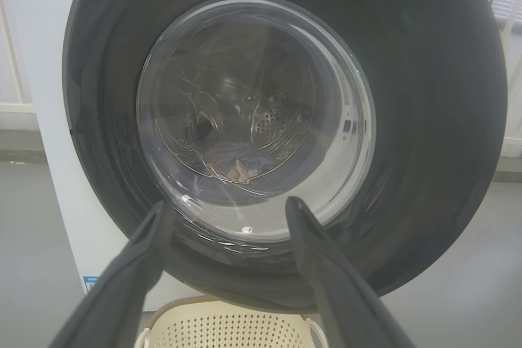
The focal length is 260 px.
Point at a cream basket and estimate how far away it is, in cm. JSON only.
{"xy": [200, 328], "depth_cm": 47.4}
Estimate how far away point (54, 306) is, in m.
0.56
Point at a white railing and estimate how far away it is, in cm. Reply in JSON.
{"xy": [17, 105], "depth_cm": 107.1}
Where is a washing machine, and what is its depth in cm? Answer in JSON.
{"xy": [184, 106], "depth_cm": 39.6}
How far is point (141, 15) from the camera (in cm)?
30.5
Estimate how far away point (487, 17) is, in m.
0.18
